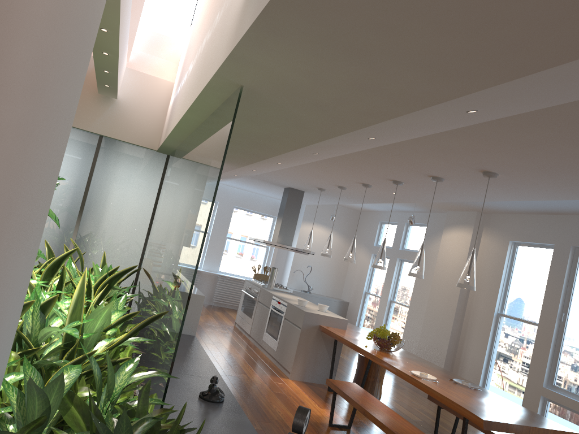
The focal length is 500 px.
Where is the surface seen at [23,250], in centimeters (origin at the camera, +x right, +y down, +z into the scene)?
(-85, 11, 161)

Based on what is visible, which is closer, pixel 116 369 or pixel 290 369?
pixel 116 369

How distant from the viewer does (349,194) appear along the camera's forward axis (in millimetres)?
7505

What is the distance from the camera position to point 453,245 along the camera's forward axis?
25.3ft

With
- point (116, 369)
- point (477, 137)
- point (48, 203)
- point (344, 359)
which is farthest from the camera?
point (344, 359)

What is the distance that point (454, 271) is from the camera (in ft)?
24.7

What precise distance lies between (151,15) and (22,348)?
5.77 meters

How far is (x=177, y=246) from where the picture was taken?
3306 millimetres

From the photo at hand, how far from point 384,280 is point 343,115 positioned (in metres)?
7.49

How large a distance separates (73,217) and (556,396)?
18.9 ft

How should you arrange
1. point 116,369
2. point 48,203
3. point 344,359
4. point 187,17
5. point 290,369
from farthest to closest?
1. point 344,359
2. point 187,17
3. point 290,369
4. point 116,369
5. point 48,203

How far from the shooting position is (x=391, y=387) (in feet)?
22.7

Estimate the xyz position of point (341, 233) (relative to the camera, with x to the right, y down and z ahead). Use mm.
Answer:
(1132, 365, 10975)

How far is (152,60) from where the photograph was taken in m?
5.91

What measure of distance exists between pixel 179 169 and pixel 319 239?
22.0ft

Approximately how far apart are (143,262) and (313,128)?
3.12 m

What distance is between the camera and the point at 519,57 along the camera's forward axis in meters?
1.58

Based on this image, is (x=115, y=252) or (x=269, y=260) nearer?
(x=115, y=252)

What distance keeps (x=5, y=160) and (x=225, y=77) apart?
1226 millimetres

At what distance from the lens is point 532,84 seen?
1870 mm

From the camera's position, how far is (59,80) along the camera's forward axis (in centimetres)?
161

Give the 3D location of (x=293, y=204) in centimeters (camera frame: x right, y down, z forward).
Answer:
(7, -20, 836)

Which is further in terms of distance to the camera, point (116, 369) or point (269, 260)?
point (269, 260)
